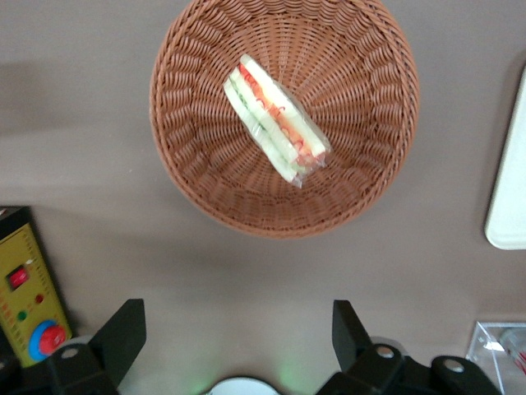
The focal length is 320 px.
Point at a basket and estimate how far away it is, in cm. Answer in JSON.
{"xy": [197, 164], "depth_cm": 40.7}
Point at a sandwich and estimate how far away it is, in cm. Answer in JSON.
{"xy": [274, 122], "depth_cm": 30.8}
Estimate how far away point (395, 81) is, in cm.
33.6
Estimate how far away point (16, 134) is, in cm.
43.1
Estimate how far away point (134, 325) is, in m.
0.136
